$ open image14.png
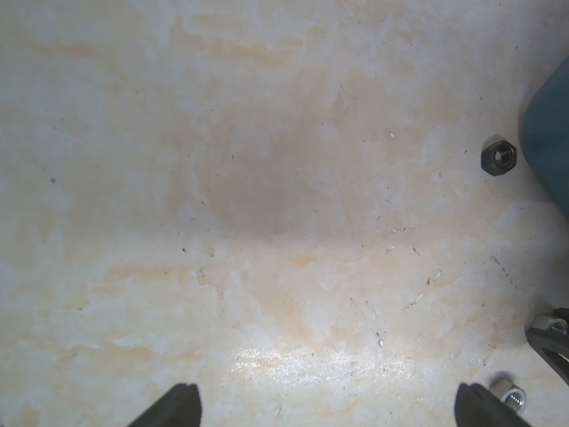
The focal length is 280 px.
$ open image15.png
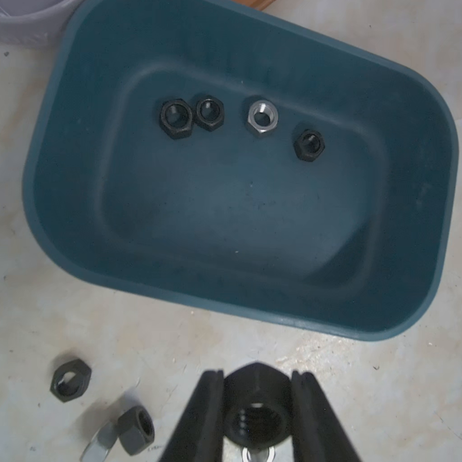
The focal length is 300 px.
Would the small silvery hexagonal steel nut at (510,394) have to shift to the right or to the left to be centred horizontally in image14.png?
Left
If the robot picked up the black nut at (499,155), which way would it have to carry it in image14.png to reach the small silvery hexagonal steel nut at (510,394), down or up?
Down
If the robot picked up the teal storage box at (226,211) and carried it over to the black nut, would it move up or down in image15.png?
Down
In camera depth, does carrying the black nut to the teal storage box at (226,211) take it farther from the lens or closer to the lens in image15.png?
Farther
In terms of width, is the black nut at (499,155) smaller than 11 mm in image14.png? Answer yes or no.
No
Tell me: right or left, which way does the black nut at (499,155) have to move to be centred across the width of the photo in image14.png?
Left
